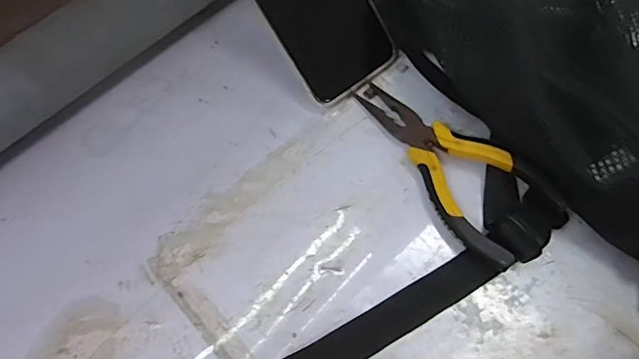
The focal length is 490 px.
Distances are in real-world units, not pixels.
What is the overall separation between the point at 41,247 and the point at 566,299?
1.138 ft

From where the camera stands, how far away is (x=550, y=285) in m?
0.306

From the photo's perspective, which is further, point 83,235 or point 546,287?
point 83,235

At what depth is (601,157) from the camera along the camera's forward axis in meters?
0.274

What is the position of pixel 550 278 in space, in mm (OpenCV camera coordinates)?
(146, 62, 307)

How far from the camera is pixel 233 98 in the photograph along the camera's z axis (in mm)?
371

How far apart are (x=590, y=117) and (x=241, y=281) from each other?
0.773ft

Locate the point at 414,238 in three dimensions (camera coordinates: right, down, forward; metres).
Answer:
(0.063, 0.038, 0.319)

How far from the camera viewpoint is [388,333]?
298 mm

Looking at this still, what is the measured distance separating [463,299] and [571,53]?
0.169 m

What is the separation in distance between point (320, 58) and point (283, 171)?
0.085 m

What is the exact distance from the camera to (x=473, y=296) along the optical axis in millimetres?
305

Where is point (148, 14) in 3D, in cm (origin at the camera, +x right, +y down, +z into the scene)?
(-12.3, -11.8, 35.0)

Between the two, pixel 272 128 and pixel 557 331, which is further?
pixel 272 128

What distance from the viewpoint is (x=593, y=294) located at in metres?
0.302

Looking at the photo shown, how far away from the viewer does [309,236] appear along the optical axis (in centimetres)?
32.7

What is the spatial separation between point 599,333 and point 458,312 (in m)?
0.084

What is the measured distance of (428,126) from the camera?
0.335 meters

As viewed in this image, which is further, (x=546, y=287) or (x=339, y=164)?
(x=339, y=164)

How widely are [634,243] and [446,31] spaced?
0.169 metres

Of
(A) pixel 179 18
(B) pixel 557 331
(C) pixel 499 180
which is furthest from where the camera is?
(A) pixel 179 18

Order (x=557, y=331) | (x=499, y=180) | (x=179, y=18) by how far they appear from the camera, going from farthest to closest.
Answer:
(x=179, y=18), (x=499, y=180), (x=557, y=331)

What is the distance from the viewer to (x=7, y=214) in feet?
1.132
